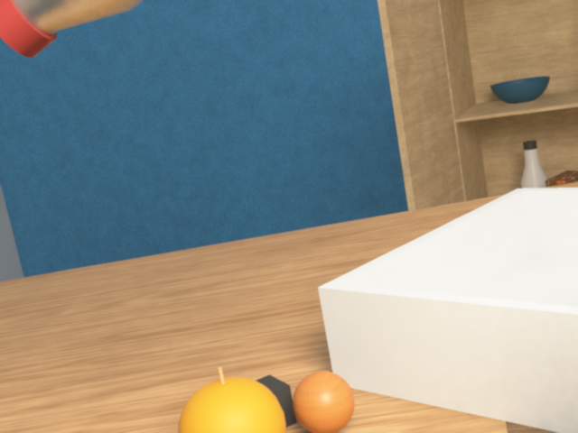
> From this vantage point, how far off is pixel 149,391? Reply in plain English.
Maybe 62.7 centimetres.
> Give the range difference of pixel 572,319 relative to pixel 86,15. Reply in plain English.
Pixel 572,319 sits 10.2 centimetres further back.
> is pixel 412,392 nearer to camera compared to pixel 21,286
Yes.
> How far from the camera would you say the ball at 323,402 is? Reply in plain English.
48.7 centimetres from the camera.
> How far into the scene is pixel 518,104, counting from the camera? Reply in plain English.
I'd say 180.2 centimetres.
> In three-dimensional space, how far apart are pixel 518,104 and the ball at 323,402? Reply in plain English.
approx 145.7 centimetres
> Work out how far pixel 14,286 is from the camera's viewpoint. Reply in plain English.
It's about 107.6 centimetres away.
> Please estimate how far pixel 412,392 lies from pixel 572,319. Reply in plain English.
The distance is about 13.4 centimetres.
